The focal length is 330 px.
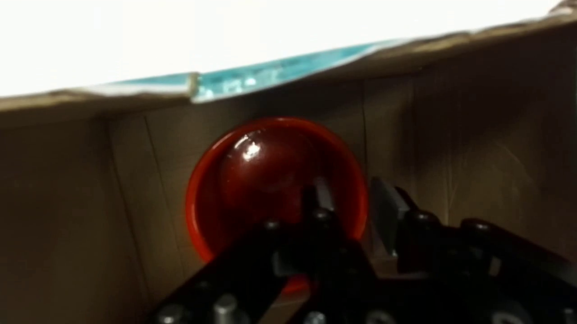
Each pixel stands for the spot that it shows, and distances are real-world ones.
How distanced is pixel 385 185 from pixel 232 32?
0.16 metres

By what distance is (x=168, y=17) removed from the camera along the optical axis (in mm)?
240

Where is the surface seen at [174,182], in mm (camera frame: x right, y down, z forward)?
(-86, 15, 248)

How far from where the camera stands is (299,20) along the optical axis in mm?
247

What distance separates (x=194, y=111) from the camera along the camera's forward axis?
240 millimetres

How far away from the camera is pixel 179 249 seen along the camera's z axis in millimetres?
257

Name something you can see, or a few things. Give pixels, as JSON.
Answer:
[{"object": "orange cup", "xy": [271, 170]}]

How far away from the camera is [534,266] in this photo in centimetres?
10.0

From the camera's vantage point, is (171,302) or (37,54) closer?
(171,302)

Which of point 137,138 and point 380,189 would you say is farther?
point 137,138

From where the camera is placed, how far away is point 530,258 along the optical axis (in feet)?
0.34

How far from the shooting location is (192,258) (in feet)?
0.85

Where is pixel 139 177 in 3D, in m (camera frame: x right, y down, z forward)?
(-0.110, 0.011, 0.246)

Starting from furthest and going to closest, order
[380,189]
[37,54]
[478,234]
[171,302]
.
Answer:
[37,54] > [380,189] > [478,234] > [171,302]

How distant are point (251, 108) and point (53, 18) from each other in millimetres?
153

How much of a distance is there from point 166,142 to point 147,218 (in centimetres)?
6.0

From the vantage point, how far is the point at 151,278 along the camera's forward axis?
259 mm

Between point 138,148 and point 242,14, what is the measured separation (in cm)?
12.5
